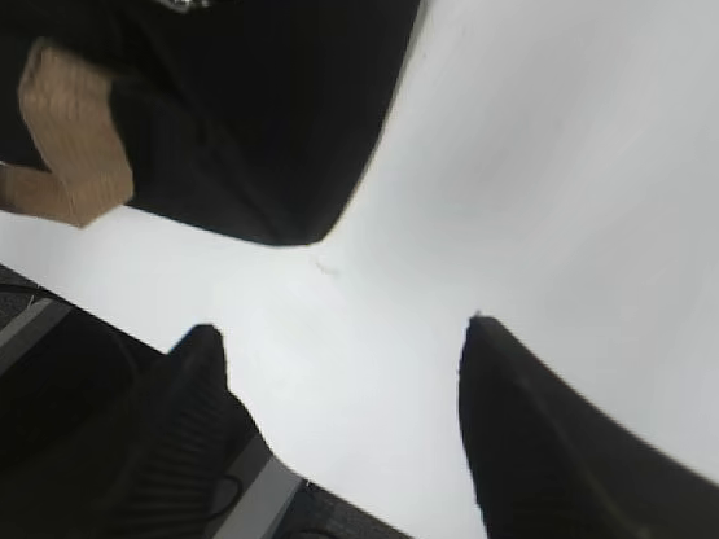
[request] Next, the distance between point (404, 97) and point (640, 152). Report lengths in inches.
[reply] 5
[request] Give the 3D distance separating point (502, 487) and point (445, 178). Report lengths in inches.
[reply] 10
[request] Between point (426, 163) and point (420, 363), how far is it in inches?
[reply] 4
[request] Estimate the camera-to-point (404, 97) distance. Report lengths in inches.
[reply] 14
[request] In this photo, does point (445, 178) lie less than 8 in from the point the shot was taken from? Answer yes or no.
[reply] no
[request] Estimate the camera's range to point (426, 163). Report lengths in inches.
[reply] 14
